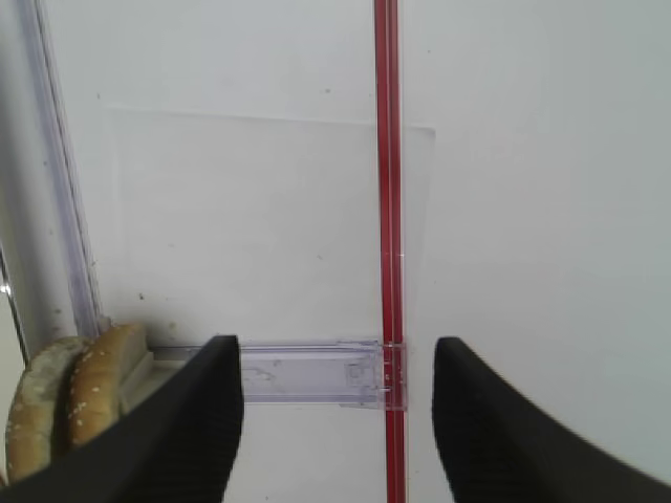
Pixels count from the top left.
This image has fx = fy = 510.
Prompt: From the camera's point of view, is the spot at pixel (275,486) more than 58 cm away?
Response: No

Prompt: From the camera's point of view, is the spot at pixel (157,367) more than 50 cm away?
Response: No

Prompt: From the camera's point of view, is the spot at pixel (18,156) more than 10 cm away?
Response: Yes

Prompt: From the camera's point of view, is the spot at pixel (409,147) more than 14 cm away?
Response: Yes

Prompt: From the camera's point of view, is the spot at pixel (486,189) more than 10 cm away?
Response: Yes

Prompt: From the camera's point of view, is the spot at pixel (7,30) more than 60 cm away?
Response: No

